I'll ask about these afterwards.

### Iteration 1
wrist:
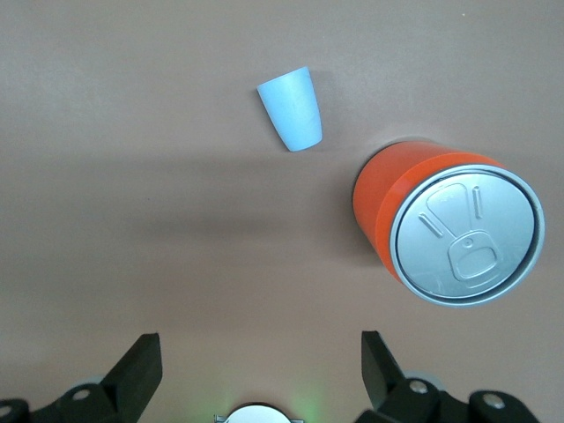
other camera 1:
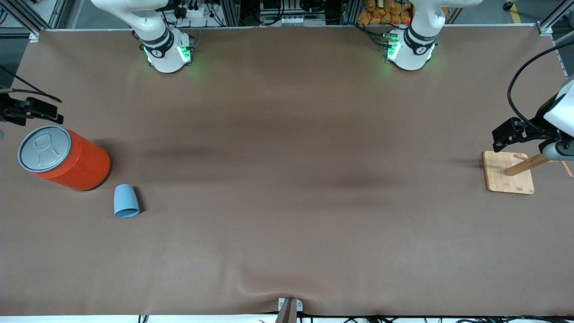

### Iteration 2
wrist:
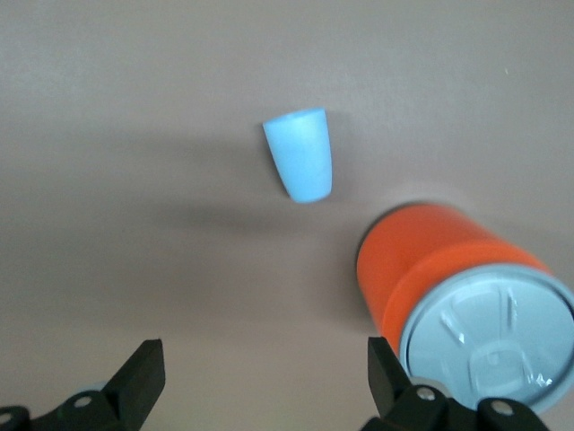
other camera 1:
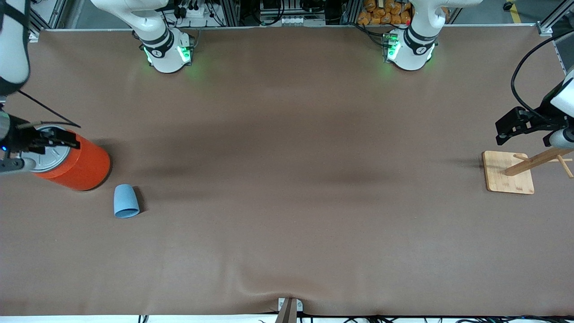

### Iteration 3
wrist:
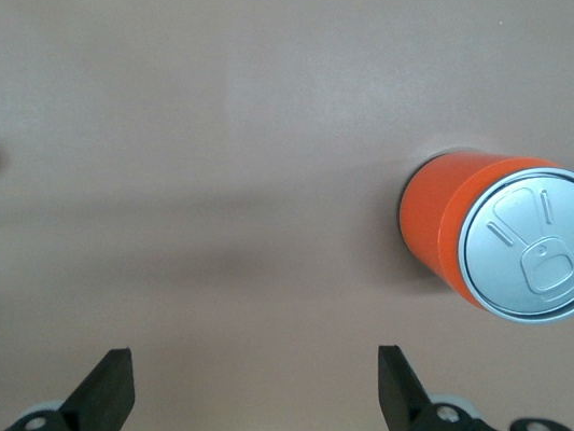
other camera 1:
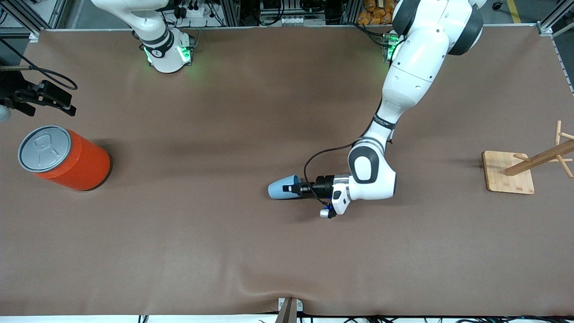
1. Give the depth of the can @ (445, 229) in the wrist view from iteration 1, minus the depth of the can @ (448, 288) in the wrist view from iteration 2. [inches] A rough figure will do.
3
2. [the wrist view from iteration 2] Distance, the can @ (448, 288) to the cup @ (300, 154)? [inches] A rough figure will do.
8
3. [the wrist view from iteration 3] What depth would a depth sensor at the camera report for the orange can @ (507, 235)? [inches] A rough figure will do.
17
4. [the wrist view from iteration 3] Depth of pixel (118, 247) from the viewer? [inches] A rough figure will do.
25
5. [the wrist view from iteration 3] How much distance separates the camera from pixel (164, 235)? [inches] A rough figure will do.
25
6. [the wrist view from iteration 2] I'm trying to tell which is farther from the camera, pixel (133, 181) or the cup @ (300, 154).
pixel (133, 181)
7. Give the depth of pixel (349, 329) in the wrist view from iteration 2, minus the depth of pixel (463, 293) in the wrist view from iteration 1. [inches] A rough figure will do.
6
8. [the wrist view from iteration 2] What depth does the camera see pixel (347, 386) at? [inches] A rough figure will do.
22
